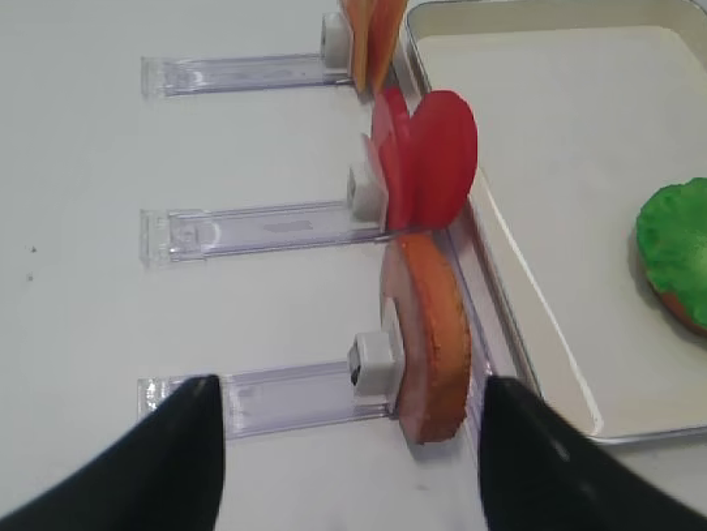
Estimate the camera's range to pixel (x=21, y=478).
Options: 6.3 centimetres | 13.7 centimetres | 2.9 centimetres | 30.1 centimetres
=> 30.1 centimetres
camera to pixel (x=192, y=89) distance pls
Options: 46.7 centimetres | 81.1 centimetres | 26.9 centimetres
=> 46.7 centimetres
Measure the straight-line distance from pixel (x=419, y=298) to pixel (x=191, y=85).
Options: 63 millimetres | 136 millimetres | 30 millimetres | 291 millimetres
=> 291 millimetres
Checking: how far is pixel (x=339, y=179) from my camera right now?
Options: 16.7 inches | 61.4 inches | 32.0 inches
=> 16.7 inches
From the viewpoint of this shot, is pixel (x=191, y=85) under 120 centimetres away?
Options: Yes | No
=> Yes
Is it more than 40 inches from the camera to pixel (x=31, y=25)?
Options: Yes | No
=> No
